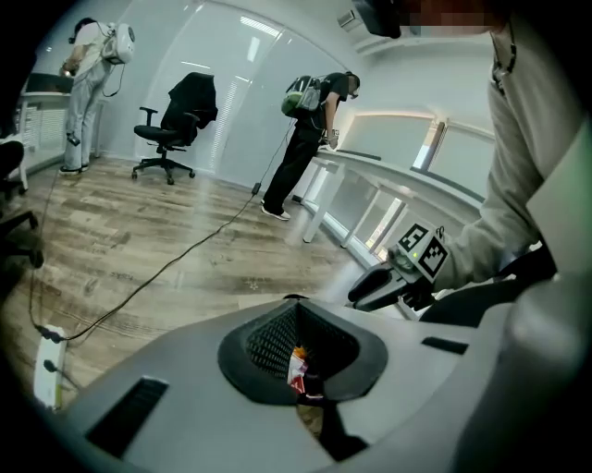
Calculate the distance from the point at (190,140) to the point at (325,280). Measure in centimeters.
174.4 cm
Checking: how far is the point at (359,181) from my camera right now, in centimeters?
163.8 cm
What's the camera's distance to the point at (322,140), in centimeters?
112.5 cm
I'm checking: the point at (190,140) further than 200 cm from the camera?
no
